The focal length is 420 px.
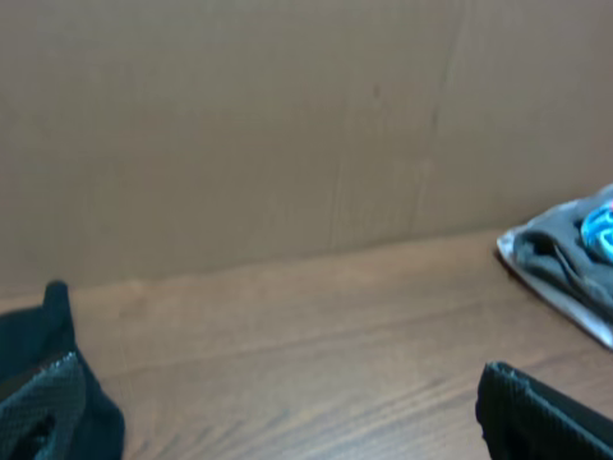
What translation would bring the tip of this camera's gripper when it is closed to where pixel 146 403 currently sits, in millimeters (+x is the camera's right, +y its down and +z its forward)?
(-170, 156, 349)

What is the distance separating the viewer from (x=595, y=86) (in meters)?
0.65

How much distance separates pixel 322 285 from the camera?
612mm

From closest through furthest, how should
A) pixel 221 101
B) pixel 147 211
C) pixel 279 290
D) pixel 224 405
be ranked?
pixel 224 405 < pixel 221 101 < pixel 147 211 < pixel 279 290

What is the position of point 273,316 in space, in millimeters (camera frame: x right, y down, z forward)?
(-44, 116, 558)

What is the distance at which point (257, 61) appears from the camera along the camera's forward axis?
1.534 ft

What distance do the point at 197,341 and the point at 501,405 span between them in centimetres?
47.5

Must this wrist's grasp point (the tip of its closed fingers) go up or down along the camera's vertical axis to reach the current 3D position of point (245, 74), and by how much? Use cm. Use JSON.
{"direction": "up", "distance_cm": 21.2}

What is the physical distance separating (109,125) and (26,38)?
11.1cm

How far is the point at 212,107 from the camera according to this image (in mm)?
483

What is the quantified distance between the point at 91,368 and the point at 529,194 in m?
0.73

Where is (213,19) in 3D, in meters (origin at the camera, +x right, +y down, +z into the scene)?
(-0.097, -0.220, 0.429)

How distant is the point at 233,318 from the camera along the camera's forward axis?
1.803ft

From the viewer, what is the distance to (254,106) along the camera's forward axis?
498mm

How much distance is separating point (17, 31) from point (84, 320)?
347 mm

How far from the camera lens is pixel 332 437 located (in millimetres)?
426

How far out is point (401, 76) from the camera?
1.754ft

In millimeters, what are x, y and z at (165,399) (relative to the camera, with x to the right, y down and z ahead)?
(-157, 188, 450)

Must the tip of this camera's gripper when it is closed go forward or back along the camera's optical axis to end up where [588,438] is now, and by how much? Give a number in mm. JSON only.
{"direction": "back", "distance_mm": 30}

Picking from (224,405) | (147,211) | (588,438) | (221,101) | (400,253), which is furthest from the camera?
(400,253)

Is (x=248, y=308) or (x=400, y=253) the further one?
(x=400, y=253)

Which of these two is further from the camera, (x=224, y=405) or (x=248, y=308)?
(x=248, y=308)

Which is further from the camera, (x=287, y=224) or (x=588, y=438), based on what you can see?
(x=287, y=224)

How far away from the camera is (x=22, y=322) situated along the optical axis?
50.3 centimetres

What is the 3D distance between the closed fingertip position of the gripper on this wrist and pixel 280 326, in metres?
0.46

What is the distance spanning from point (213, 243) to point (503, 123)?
46.7 centimetres

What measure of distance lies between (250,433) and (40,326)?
292 mm
